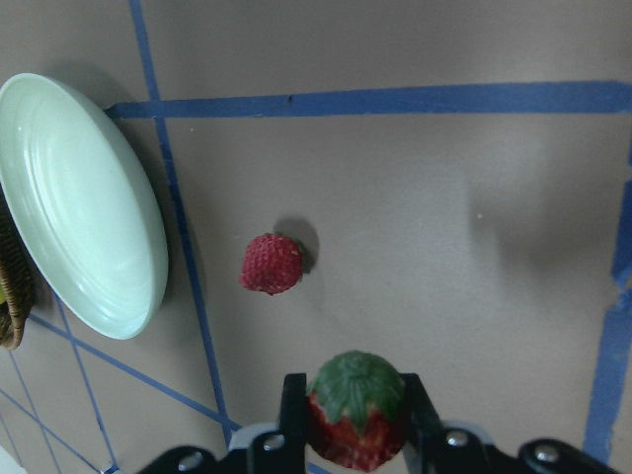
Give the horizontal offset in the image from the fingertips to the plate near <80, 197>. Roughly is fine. 20 cm left
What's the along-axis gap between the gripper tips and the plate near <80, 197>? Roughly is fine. approximately 20 cm
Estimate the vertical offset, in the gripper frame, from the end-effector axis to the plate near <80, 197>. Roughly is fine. 7 cm up
